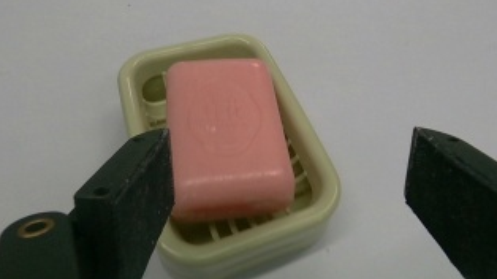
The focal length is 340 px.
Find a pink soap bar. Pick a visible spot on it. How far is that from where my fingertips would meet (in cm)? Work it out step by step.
Where the fingertips would meet: at (282, 153), depth ≈ 11.4 cm
Pink soap bar: at (230, 133), depth ≈ 15.1 cm
Forward = object depth − fingertip depth = 15.1 − 11.4 = 3.7 cm
Right of the fingertips ≈ -2.0 cm
Down from the fingertips ≈ -0.6 cm
Distance = √(forward² + right² + down²) = √(3.7² + (-2.0)² + (-0.6)²) = 4.2 cm
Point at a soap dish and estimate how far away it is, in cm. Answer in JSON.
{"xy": [317, 202], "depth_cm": 14.8}
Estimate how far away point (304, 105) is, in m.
0.22
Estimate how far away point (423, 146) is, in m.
0.09
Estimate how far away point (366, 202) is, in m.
0.18
